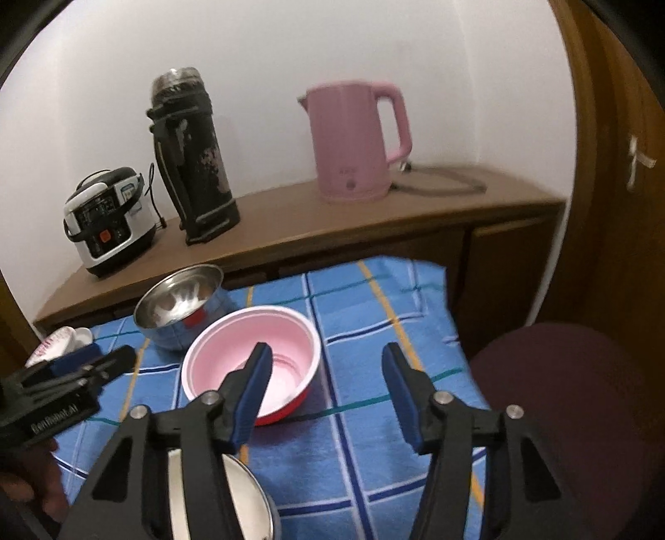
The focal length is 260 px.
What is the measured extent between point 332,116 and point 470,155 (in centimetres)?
59.7

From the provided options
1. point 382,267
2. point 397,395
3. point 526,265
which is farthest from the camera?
point 526,265

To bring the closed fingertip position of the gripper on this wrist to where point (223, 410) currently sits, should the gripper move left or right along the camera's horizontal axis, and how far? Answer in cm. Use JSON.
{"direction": "left", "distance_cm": 3.3}

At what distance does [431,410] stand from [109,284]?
54.0 cm

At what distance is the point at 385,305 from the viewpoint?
0.897 ft

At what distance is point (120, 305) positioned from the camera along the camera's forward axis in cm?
36.3

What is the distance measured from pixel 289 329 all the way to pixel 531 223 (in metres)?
0.531

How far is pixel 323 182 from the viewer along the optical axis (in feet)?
1.503

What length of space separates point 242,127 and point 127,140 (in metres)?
0.377

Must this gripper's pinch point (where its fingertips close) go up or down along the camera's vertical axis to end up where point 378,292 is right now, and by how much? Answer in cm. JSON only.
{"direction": "up", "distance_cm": 2.7}

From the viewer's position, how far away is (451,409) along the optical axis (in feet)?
0.212

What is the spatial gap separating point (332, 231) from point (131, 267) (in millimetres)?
403

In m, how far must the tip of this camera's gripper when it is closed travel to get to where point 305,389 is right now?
0.048

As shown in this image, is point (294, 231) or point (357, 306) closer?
point (357, 306)

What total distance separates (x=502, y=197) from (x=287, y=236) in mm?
429

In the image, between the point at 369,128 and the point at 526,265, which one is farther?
the point at 526,265

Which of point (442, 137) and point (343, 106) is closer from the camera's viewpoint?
point (343, 106)

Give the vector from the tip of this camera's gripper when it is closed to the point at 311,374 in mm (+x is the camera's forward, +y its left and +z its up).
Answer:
(33, 10, -23)

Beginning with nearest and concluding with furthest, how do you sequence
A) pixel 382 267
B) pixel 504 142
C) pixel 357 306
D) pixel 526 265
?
pixel 357 306 → pixel 382 267 → pixel 526 265 → pixel 504 142

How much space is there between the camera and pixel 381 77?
538mm

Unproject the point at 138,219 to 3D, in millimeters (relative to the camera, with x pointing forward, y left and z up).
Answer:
(419, 391, 135)

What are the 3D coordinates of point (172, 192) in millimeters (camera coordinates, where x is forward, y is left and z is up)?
(351, 255, 154)

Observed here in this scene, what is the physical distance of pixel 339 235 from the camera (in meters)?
0.363

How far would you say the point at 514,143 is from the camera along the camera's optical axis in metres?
0.504

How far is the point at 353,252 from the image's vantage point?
38.1 centimetres

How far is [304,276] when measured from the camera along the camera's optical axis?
1.156 feet

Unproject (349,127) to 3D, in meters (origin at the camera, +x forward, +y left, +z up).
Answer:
(0.379, -0.043, 0.271)
